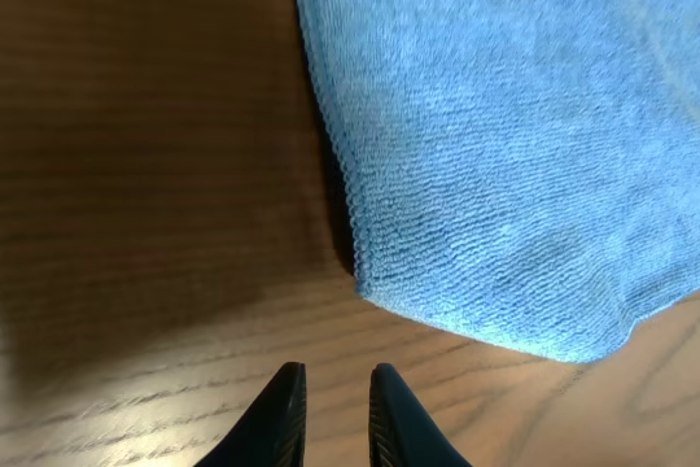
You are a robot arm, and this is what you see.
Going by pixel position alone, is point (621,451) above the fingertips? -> no
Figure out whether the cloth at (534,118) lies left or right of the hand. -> right
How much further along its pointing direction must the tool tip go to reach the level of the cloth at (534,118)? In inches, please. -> about 3.3 inches
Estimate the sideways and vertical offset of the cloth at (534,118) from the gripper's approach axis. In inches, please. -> right 2.9 inches, then up 1.7 inches
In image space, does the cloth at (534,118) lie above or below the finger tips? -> above
